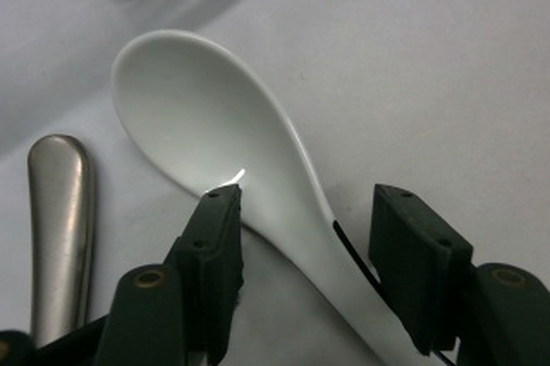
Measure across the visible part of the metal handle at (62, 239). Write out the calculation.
Real size ~ 1.5 cm
Opposite edges: (33, 240), (91, 239)
Size in pixels = sqrt((91 - 33)**2 + (240 - 239)**2) = 58 px
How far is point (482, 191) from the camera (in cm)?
11.5
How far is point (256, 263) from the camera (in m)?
0.11
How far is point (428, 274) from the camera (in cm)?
6.7
